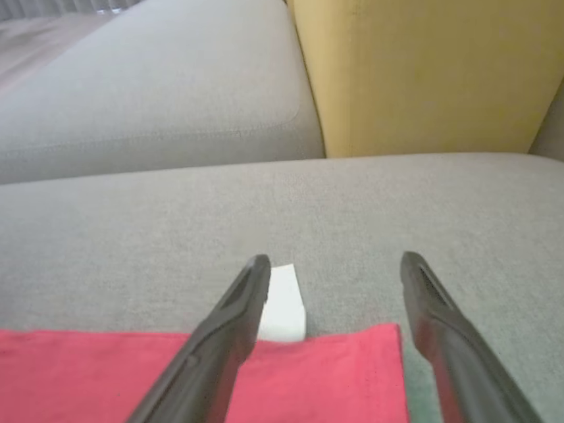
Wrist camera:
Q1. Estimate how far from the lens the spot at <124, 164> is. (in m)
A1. approx. 0.493 m

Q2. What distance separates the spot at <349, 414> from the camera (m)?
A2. approx. 0.134 m

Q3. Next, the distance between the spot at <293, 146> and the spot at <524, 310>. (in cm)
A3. approx. 38.9 cm

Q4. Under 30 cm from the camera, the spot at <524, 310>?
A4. yes

